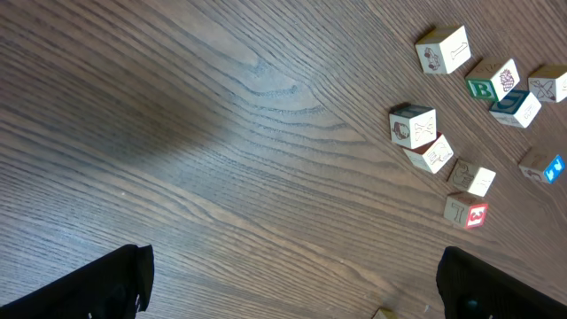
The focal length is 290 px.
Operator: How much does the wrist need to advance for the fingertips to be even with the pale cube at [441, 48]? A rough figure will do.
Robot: Approximately 20cm
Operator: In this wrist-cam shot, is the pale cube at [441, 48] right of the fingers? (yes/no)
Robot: Yes
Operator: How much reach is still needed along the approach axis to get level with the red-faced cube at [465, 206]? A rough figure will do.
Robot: Approximately 21cm
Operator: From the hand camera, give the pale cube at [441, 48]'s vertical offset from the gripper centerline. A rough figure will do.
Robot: Up: 5cm
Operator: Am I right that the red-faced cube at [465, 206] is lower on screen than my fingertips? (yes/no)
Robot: No
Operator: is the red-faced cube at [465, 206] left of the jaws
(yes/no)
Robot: No
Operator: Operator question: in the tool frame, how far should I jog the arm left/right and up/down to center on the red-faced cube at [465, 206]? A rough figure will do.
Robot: Right: 21cm, then down: 12cm
